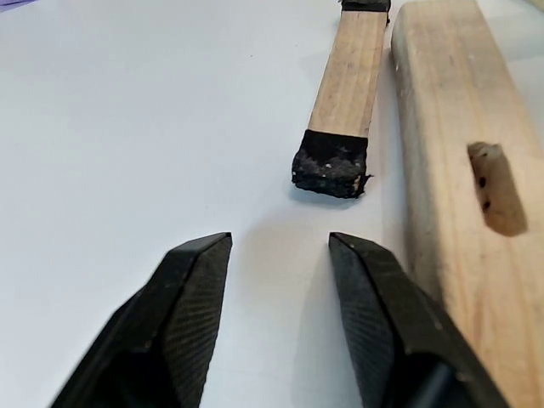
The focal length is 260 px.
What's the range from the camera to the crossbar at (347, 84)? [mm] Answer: 125mm
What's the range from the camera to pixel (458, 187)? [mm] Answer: 84mm
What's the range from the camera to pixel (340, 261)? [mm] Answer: 82mm
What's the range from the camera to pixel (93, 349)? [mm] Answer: 57mm
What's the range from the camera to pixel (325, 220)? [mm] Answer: 112mm
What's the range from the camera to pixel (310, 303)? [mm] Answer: 97mm
